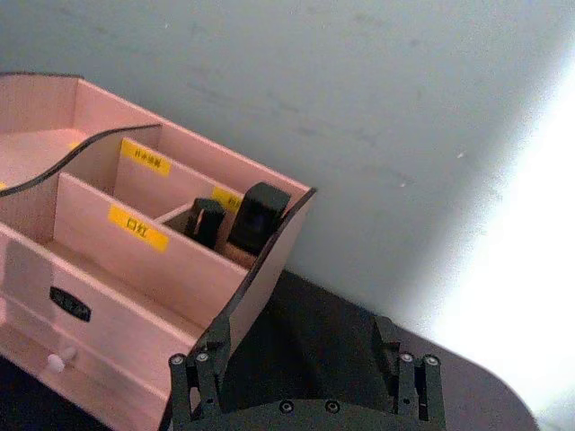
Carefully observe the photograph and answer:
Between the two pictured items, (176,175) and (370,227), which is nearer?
(176,175)

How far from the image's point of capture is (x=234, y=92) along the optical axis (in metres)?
0.40

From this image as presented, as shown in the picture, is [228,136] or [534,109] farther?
[228,136]

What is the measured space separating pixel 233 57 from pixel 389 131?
0.19 m

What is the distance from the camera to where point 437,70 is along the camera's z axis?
33.9 centimetres

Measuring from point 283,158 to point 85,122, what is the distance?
0.22 metres

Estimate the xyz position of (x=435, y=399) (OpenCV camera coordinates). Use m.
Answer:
(0.051, 0.063, 0.120)

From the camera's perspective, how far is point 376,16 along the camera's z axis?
1.106 feet

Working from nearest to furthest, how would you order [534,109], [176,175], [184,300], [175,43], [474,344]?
[184,300] → [176,175] → [534,109] → [175,43] → [474,344]

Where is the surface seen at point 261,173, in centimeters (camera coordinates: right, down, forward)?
(-2.2, -3.8, 32.4)

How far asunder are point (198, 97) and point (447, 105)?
0.900 feet

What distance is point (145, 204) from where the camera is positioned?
1.027ft

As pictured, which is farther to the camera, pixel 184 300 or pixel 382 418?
pixel 184 300

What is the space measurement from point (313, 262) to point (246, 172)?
175 millimetres

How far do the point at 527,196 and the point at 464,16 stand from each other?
18.6 centimetres

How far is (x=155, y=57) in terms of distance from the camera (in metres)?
0.41

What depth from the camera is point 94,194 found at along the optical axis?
0.25 meters

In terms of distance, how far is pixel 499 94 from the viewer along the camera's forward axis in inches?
13.07

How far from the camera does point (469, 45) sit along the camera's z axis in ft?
1.06

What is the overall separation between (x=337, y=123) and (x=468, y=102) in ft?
0.42

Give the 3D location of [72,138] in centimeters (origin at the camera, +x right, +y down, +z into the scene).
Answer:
(-21.8, -7.9, 35.9)

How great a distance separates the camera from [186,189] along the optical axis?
11.61 inches

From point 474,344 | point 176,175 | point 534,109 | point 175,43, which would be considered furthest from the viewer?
point 474,344
